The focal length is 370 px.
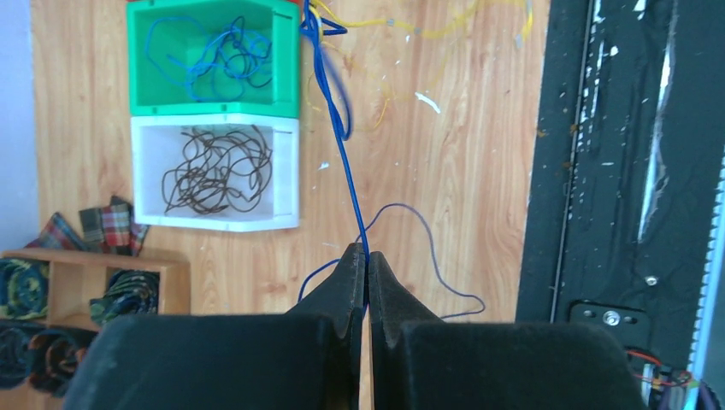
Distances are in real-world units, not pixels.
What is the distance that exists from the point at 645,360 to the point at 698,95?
0.251 meters

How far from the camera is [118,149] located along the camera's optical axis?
20.28 inches

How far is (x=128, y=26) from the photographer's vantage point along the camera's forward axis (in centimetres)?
39.5

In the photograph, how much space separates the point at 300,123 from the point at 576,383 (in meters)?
0.432

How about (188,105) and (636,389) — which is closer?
(636,389)

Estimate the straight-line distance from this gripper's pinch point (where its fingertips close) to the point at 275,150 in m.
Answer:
0.279

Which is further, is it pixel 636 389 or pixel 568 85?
pixel 568 85

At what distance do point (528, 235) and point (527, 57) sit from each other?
179 mm

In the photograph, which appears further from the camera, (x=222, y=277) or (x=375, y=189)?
(x=222, y=277)

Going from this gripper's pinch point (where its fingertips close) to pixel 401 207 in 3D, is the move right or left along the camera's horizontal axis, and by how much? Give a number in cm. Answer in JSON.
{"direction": "right", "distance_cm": 3.7}

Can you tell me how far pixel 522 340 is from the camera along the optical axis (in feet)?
0.109

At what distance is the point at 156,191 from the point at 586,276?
477 mm

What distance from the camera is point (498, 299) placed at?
393 mm

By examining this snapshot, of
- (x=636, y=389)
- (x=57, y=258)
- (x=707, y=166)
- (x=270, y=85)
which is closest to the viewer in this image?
(x=636, y=389)

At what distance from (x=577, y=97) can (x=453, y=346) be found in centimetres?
39.7

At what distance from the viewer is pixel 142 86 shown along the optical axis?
405 millimetres

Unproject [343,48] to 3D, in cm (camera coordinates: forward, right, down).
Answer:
(41.3, -2.9, -18.0)

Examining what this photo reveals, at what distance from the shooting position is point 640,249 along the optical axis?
34.8cm

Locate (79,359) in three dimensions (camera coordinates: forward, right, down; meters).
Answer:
(0.453, -0.360, 0.187)

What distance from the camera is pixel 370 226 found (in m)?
0.423

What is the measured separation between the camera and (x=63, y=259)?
48.2 centimetres

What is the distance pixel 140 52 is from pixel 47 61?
0.261m

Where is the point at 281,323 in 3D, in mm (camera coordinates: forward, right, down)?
(34, -8, 11)

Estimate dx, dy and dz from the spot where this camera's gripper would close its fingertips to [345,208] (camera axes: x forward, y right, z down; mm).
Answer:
(281, -26, -18)

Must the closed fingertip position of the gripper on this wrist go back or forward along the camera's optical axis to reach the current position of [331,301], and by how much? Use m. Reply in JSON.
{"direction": "back", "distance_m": 0.061}

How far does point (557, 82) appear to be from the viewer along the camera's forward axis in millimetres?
361

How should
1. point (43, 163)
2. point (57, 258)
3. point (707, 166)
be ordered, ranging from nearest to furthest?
point (707, 166), point (57, 258), point (43, 163)
